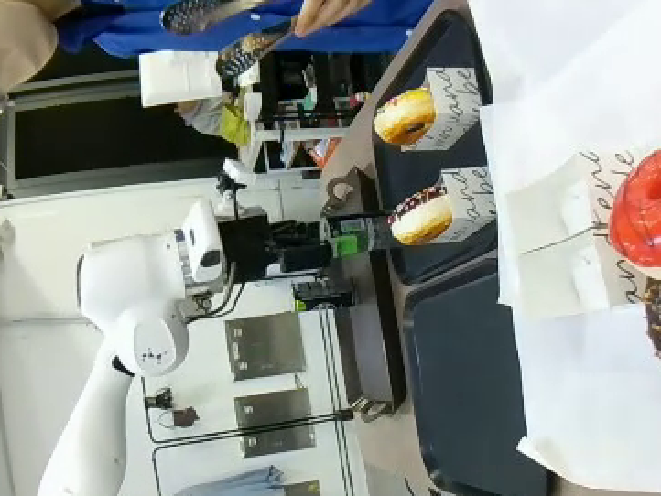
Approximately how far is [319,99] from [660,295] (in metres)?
2.35

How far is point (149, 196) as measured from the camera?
3.29m

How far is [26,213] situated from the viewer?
3159 mm

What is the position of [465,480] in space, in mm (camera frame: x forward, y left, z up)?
(763, -165, -282)

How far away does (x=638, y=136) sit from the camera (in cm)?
40.8

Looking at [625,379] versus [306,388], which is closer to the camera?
[625,379]

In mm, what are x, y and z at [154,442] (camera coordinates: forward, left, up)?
(2893, 820, -877)

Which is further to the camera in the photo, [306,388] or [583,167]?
[306,388]

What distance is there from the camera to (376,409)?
1.11 meters

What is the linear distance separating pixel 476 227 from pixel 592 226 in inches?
9.55

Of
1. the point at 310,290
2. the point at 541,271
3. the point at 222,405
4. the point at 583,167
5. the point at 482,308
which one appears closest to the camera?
the point at 583,167

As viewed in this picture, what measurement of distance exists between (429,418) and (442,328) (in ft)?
0.48

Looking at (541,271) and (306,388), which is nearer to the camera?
(541,271)

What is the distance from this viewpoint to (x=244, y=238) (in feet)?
2.58

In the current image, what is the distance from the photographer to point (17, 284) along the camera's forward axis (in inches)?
120.96

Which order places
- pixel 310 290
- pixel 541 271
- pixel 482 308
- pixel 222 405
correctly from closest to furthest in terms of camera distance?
pixel 541 271 < pixel 482 308 < pixel 310 290 < pixel 222 405

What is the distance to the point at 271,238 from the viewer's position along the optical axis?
2.677 ft

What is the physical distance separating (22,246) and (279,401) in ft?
4.97

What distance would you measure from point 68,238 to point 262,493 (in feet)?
5.17

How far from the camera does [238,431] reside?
298.4cm

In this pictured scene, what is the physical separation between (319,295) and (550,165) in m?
0.70

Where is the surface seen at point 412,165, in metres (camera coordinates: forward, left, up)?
(0.856, -0.106, 0.108)

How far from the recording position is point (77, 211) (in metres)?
3.21
